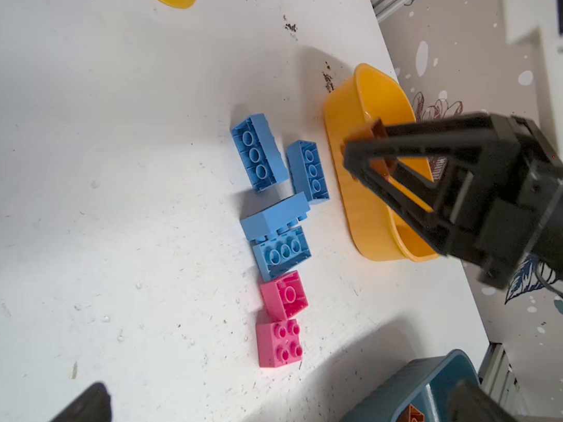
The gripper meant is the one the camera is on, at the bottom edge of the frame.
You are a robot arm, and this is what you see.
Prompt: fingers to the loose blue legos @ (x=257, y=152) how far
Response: approx 0.257m

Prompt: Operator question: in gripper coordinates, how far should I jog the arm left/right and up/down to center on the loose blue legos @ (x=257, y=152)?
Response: left: 0.017m; down: 0.025m

